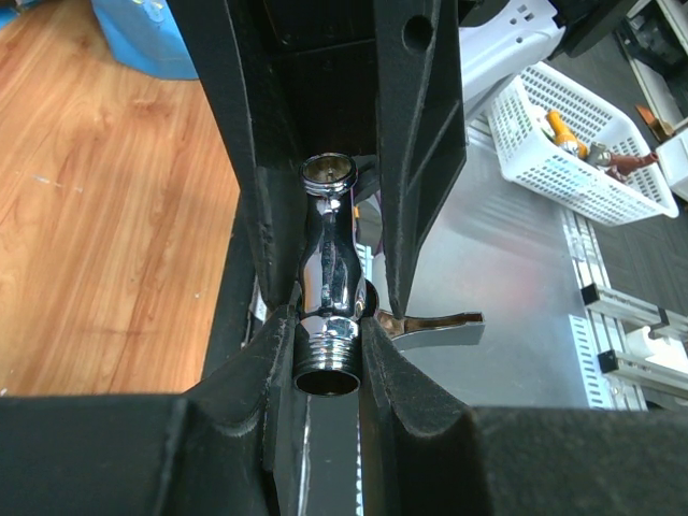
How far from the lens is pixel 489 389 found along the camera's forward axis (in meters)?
0.546

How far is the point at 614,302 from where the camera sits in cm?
71.9

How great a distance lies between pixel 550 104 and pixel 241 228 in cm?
66.5

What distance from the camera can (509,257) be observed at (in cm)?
68.7

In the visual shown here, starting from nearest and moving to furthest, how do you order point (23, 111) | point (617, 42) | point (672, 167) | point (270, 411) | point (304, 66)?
point (270, 411) < point (304, 66) < point (23, 111) < point (672, 167) < point (617, 42)

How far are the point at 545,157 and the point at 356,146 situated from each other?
2.020ft

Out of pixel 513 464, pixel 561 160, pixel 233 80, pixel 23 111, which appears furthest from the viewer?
pixel 561 160

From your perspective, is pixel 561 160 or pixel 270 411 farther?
pixel 561 160

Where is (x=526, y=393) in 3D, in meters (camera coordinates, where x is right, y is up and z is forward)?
(0.224, -0.167, 0.572)

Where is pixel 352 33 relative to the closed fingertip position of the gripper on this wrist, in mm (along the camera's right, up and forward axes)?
(7, 95, 5)

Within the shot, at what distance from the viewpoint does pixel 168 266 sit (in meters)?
0.431

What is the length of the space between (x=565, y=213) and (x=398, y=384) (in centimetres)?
83.8

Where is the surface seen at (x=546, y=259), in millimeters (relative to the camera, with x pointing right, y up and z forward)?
(315, -3, 729)

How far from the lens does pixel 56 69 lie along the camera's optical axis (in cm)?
47.1

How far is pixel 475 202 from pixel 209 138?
40.3 centimetres

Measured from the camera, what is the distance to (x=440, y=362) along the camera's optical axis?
0.531 m

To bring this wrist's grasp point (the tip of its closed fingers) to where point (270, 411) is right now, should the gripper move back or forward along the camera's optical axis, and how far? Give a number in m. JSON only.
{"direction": "back", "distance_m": 0.077}

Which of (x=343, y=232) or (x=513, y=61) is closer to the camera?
(x=343, y=232)

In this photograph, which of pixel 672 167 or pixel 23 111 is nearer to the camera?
pixel 23 111

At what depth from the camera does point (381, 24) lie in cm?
12.6

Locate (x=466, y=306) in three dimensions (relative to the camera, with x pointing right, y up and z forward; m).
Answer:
(0.155, -0.063, 0.595)

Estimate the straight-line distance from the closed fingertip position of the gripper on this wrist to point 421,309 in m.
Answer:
0.421

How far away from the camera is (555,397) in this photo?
23.40 inches

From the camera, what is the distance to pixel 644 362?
67.6 centimetres

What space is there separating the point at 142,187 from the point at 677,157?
3782 millimetres

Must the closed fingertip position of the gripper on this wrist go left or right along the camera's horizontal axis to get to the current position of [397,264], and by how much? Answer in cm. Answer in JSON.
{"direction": "right", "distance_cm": 2.0}

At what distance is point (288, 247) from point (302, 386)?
0.050 metres
